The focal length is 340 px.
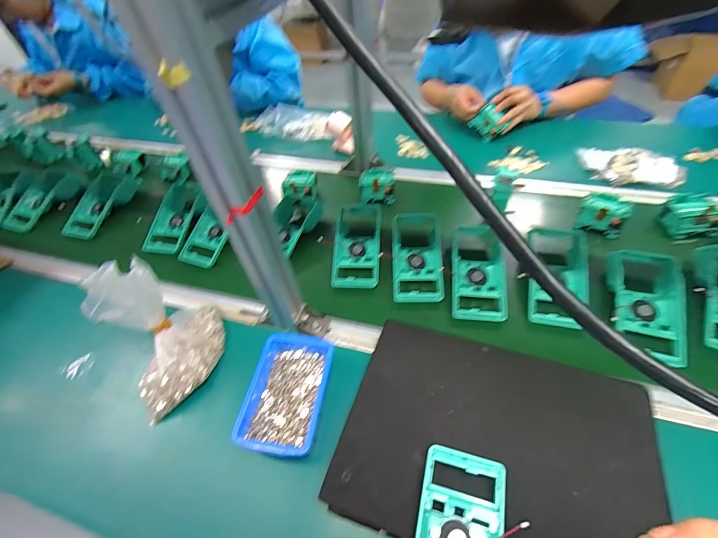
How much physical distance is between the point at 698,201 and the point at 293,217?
0.772 meters

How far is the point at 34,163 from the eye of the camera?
38.04 inches

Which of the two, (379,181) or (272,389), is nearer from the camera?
(272,389)

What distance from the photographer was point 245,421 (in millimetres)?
429

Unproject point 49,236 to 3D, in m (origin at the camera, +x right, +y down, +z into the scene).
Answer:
(-0.679, -0.072, 0.744)

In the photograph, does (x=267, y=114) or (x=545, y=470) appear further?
(x=267, y=114)

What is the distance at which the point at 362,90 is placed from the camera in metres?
0.686

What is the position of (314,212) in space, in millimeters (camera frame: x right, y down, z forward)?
(-92, -116, 695)

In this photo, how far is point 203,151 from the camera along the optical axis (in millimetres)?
307

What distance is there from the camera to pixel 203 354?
1.685ft

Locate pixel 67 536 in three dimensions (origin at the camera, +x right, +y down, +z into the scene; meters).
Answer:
(-1.034, 0.949, 1.202)

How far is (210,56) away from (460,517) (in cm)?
48.8

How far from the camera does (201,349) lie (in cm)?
51.7

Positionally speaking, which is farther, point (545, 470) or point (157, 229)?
point (157, 229)

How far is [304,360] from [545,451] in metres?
0.322

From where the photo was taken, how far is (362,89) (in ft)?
2.243

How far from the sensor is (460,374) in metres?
0.449

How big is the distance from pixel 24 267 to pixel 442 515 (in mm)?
897

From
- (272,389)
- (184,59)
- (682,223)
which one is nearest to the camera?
(184,59)

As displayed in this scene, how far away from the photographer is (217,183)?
1.090 ft

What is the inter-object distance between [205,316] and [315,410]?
0.265m

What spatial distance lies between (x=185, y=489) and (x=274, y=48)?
1.125 metres

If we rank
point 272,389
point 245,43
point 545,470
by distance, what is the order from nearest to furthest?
point 545,470 < point 272,389 < point 245,43
